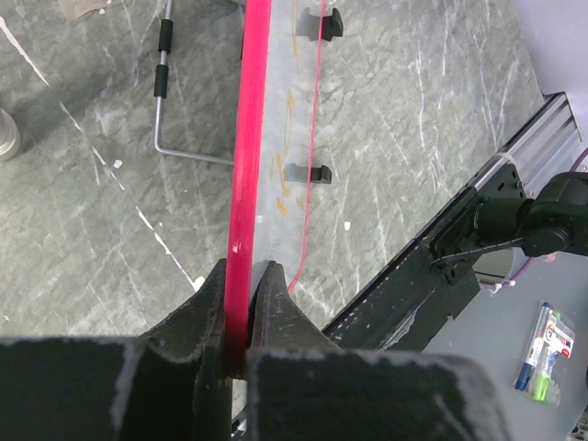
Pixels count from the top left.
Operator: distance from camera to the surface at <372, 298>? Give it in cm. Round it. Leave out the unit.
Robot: 46
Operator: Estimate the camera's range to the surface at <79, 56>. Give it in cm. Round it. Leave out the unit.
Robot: 30
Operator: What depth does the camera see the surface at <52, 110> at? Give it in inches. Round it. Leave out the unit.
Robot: 11
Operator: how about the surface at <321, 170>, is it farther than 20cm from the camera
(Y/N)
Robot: Y.
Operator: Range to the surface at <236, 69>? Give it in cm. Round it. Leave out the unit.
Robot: 37
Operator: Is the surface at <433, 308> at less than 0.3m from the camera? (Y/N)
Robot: N.
